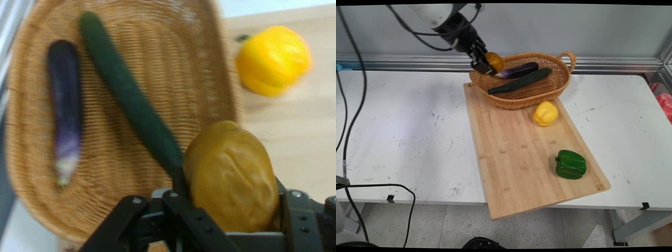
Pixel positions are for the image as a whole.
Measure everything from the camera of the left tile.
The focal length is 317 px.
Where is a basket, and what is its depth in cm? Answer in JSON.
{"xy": [183, 63], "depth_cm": 43.5}
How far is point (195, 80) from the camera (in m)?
0.420
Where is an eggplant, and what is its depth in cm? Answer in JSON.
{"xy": [65, 105], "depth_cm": 40.8}
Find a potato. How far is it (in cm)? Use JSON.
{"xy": [230, 175], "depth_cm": 13.9}
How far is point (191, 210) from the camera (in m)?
0.117
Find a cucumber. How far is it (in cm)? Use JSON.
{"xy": [128, 91], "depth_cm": 37.8}
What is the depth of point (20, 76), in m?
0.405
